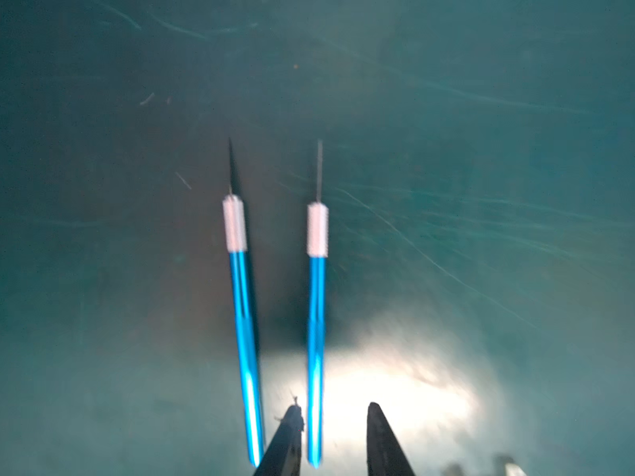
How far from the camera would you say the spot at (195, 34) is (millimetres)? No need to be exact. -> approx. 115 millimeters
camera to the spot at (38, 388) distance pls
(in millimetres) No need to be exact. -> approx. 127 millimeters
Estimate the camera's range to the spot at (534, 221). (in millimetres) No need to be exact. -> approx. 117 millimeters
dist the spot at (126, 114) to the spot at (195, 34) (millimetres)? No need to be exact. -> approx. 42 millimeters
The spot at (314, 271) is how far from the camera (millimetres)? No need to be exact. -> approx. 119 millimeters
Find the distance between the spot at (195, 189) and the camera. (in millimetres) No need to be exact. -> approx. 120 millimeters
